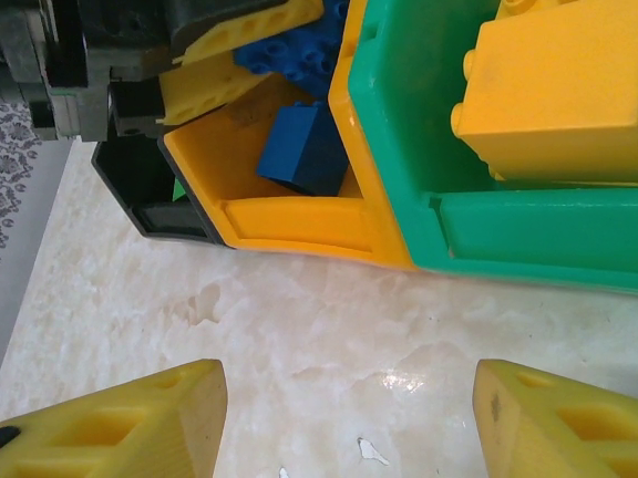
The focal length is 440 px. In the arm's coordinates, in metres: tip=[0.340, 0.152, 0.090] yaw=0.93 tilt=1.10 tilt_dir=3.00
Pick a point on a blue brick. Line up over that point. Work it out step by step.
Blue brick: at (305, 157)
Spot straight below the gripper: (510, 395)
Offset right in the picture ≈ -0.067 m
Offset up in the picture ≈ 0.106 m
Picture right, in the arm's axes = (cos(yaw), sin(yaw)) = (cos(0.93), sin(0.93)) = (0.598, 0.802)
Picture up, in the arm's axes = (-sin(yaw), cos(yaw)) = (-0.802, 0.598)
Move = offset right × picture right + offset up × picture up = -0.067 × (0.598, 0.802) + 0.106 × (-0.802, 0.598) = (-0.125, 0.010) m
New position = tip + move = (0.340, 0.152) + (-0.125, 0.010) = (0.215, 0.162) m
Distance to move = √((-0.125)² + 0.010²) = 0.125 m
Lined up before the move (within 0.02 m)? 0.125 ≥ 0.02, so no
